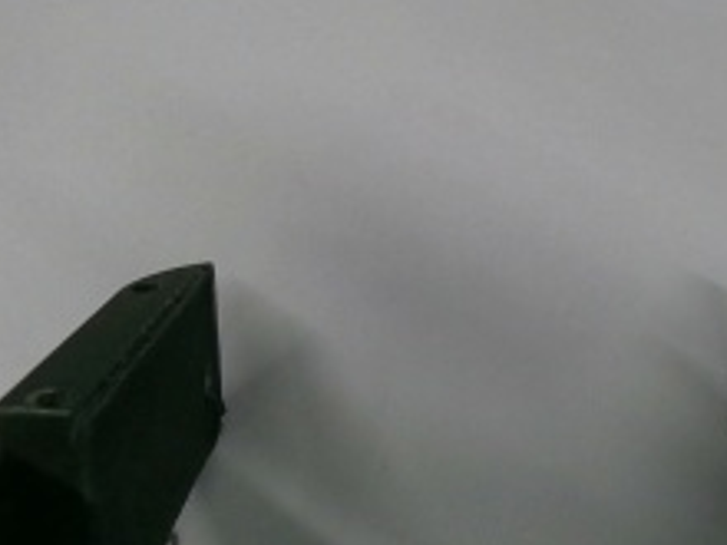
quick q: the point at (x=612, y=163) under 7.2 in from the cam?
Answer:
yes
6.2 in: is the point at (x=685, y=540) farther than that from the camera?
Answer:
no
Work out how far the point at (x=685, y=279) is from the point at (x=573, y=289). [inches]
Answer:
0.7
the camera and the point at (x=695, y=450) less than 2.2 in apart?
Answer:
no
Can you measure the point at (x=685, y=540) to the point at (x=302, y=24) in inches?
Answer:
4.6
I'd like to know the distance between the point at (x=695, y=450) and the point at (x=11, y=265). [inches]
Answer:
4.6
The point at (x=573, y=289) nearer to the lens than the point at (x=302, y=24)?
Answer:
yes
